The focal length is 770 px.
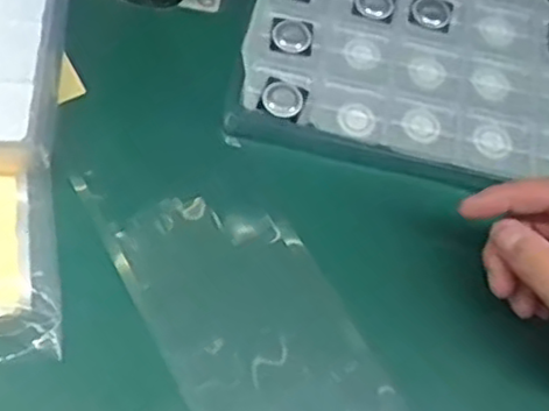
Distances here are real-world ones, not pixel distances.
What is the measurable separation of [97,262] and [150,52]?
0.477 ft

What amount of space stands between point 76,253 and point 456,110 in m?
0.245

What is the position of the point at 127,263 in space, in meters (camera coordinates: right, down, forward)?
(-0.082, 0.032, 0.412)

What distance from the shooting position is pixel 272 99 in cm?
46.9

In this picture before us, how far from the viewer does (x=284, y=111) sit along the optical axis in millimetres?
468

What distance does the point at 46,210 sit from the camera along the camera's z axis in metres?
0.409

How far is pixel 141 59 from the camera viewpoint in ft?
1.547

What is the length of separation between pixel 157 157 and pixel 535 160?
0.724ft

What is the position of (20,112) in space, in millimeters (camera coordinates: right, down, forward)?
(-140, -51, 401)

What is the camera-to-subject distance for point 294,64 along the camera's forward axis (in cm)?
48.1

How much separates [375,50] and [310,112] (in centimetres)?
6.4

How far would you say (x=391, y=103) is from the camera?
48.4 cm

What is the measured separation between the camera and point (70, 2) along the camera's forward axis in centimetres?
46.7

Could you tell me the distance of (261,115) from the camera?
0.463 meters

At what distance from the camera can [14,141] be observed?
392 mm

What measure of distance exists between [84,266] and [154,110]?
109 millimetres

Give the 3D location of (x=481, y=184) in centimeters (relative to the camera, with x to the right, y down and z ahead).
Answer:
(11.2, -1.2, 46.6)

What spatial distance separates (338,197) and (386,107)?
7.1 centimetres
